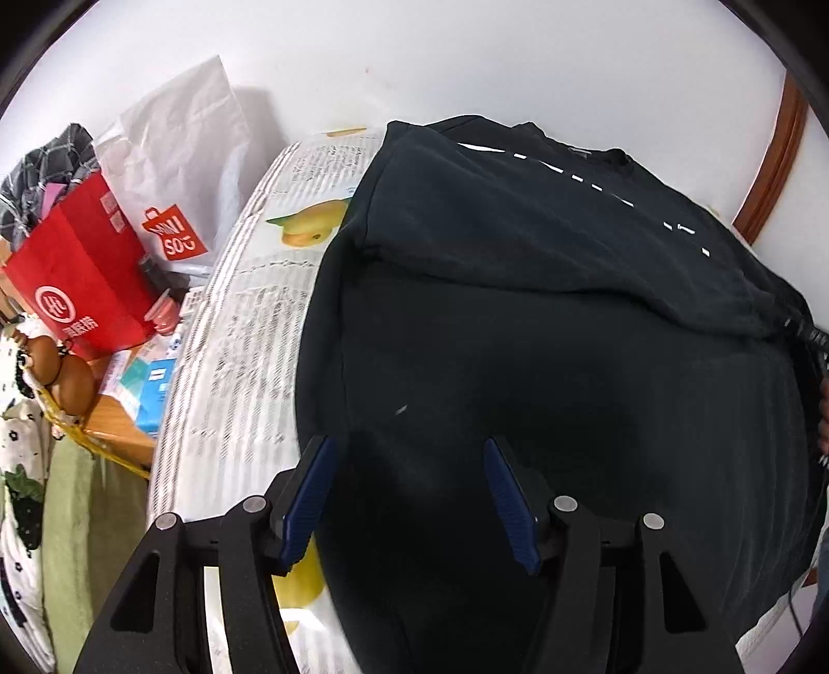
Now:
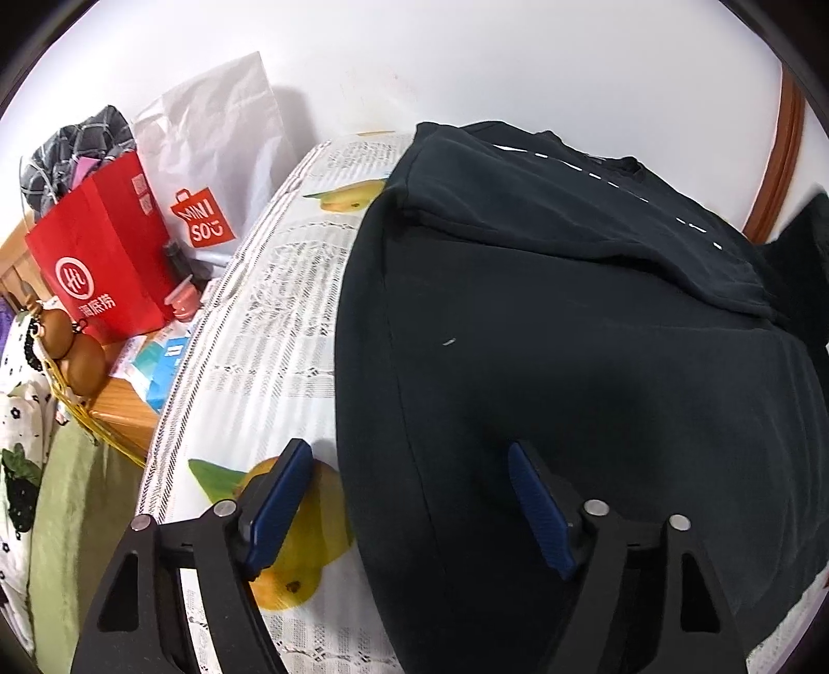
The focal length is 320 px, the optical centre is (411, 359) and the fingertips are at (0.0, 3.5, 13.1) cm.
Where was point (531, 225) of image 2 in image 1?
[501, 258]
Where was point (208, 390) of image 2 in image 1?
[190, 453]
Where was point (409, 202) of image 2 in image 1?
[368, 241]
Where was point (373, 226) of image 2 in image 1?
[331, 272]
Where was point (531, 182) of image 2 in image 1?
[504, 201]
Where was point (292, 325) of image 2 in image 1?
[258, 386]
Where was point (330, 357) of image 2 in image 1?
[293, 426]
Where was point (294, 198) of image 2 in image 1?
[257, 222]
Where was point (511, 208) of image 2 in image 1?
[479, 236]
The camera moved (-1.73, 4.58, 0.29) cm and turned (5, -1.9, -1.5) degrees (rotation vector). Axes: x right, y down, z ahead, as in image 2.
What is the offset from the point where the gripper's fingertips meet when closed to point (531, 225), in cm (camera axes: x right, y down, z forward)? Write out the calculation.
In image 1: (501, 258)
Lens distortion: too large to triangulate
Depth ~ 20.0 cm
Right of the camera ~ 8.5 cm
Down from the camera ~ -9.5 cm
Offset = (right, down, depth) - fingertips = (8.5, -9.5, 20.0) - (0.0, 3.5, 13.1) = (8.5, -13.0, 6.9) cm
Would closing now pinch that exact spot? no
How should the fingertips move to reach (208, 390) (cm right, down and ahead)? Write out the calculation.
In image 1: (190, 453)
Lens distortion: too large to triangulate
Depth ~ 13.7 cm
Right of the camera ~ -10.2 cm
Down from the camera ~ 1.5 cm
Offset = (right, down, depth) - fingertips = (-10.2, 1.5, 13.7) - (0.0, 3.5, 13.1) = (-10.2, -2.0, 0.6) cm
Would closing now pinch that exact spot? no
